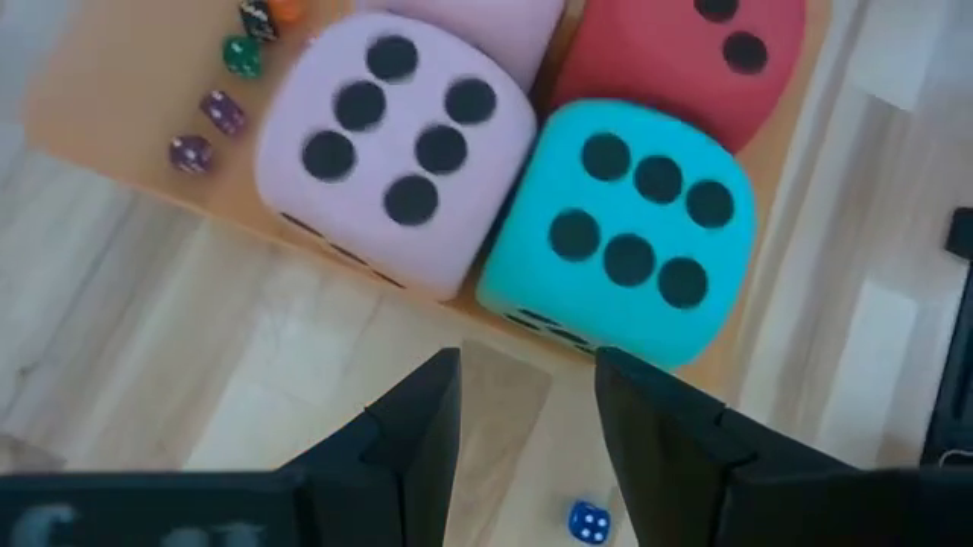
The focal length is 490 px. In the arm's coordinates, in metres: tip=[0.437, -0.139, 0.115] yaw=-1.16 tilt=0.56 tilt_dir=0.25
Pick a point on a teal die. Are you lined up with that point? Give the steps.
Teal die: pixel (616, 268)
Going straight down, the gripper lands at: (486, 373)
Offset right in the image: about 0.033 m
Offset up in the image: about 0.031 m
Image right, in the arm's axes = (cos(yaw), sin(yaw)) = (cos(-1.16), sin(-1.16)) = (0.399, -0.917)
Image up, in the arm's axes = (-sin(yaw), cos(yaw)) = (0.917, 0.399)
Move = offset right * image right + offset up * image up = 0.033 * (0.399, -0.917) + 0.031 * (0.917, 0.399) = (0.042, -0.018) m
New position = tip + move = (0.437, -0.139) + (0.042, -0.018) = (0.479, -0.157) m
Distance to move = sqrt(0.042^2 + (-0.018)^2) = 0.046 m
Lined up (within 0.02 m)? 0.046 >= 0.02, so no
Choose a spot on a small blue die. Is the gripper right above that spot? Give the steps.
Small blue die: pixel (589, 518)
Going straight down, the gripper lands at: (486, 373)
Offset right in the image: about 0.043 m
Offset up in the image: about -0.061 m
Image right, in the arm's axes = (cos(yaw), sin(yaw)) = (cos(-1.16), sin(-1.16)) = (0.399, -0.917)
Image up, in the arm's axes = (-sin(yaw), cos(yaw)) = (0.917, 0.399)
Move = offset right * image right + offset up * image up = 0.043 * (0.399, -0.917) + (-0.061) * (0.917, 0.399) = (-0.039, -0.064) m
New position = tip + move = (0.437, -0.139) + (-0.039, -0.064) = (0.398, -0.203) m
Distance to move = sqrt((-0.039)^2 + (-0.064)^2) = 0.075 m
Lined up (within 0.02 m)? 0.075 >= 0.02, so no
